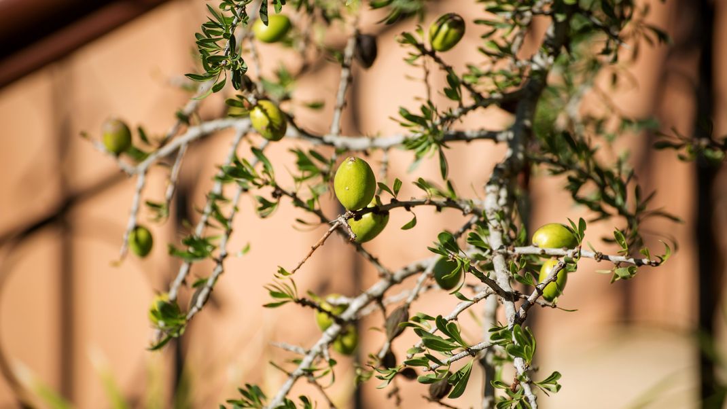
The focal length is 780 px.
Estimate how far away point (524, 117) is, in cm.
53.0
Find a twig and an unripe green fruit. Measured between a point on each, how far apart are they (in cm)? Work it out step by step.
Twig: pixel (223, 249), depth ≈ 51.0 cm
Unripe green fruit: pixel (354, 183), depth ≈ 39.7 cm
Difference in the image plane ≈ 9.6 cm
Depth difference = 51.0 − 39.7 = 11.3 cm
Total distance = √(difference in the image plane² + depth difference²) = √(9.6² + 11.3²) = 14.8 cm
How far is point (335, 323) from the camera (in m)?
0.501
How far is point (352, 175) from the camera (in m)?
0.396
